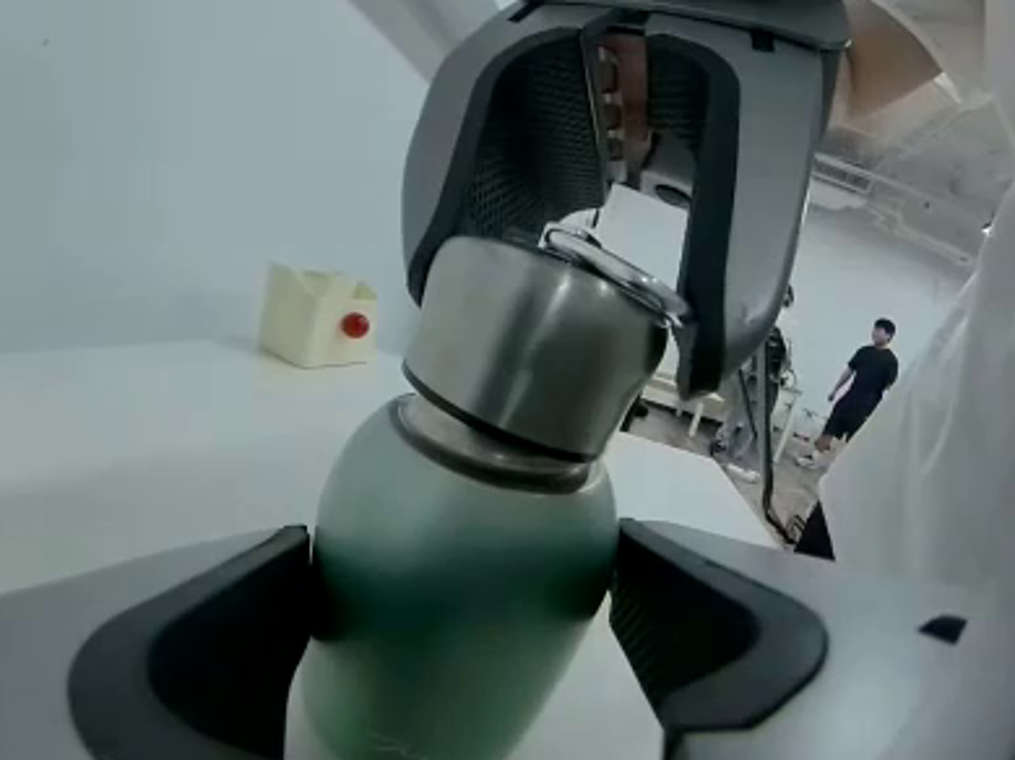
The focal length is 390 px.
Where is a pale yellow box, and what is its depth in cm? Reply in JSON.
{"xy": [300, 311], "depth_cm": 45.5}
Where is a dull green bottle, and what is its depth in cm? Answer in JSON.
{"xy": [448, 654], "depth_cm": 7.9}
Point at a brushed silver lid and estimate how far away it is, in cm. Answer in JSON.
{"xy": [527, 344], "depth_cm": 7.9}
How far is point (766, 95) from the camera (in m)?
0.074
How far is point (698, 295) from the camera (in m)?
0.072
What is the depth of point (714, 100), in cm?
7.9
